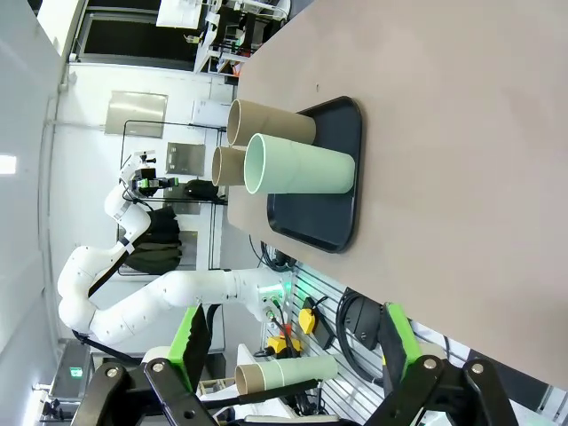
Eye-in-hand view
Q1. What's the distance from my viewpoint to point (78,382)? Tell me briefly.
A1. 360cm.

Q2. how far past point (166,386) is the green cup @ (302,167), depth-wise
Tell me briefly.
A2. Approximately 35cm.

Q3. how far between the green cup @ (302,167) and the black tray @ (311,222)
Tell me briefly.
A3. roughly 19cm

